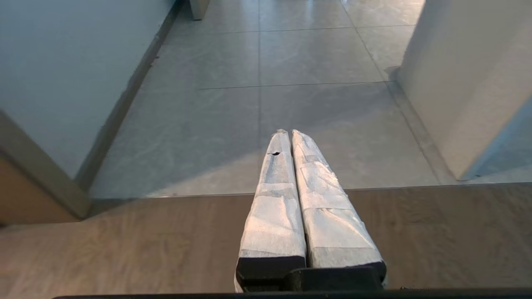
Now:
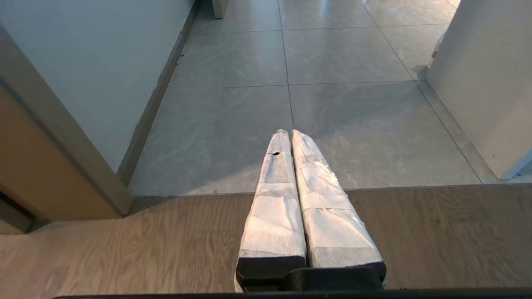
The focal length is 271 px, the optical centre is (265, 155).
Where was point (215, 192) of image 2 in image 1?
[174, 194]
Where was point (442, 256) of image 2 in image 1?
[393, 258]
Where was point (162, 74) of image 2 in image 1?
[133, 76]
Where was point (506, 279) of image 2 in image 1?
[453, 279]
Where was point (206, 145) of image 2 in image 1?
[171, 148]
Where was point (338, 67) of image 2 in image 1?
[311, 68]
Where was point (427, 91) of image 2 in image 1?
[397, 92]
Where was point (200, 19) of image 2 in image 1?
[180, 20]
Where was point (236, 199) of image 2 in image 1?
[194, 201]
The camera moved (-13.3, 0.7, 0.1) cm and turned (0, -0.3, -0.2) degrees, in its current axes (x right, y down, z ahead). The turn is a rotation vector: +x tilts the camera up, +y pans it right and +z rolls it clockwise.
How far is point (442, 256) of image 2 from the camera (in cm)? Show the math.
In image 1: (393, 258)
Lens distortion: small
Without the rotation = (393, 258) rotated by (0, 0.3, 0.2) degrees = (394, 259)
Parallax in x = 394 - 442 = -48 px
Pixels from centre = 394 - 265 = 129 px
Depth = (focal length * move right - pixels from centre * move ahead) / parallax = (271 * (-13.3) - 129 * 0.1) / (-48) = (-3604.3 - 12.9) / (-48) = -3617.2 / (-48) = 75.4 cm
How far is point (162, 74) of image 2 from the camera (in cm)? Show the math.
In image 1: (133, 76)
Lens distortion: small
Without the rotation = (133, 76) rotated by (0, 0.3, 0.2) degrees = (135, 76)
Parallax in x = 135 - 162 = -27 px
Pixels from centre = 135 - 265 = -130 px
Depth = (focal length * move right - pixels from centre * move ahead) / parallax = (271 * (-13.3) - (-130) * 0.1) / (-27) = (-3604.3 - (-13)) / (-27) = -3591.3 / (-27) = 133.0 cm
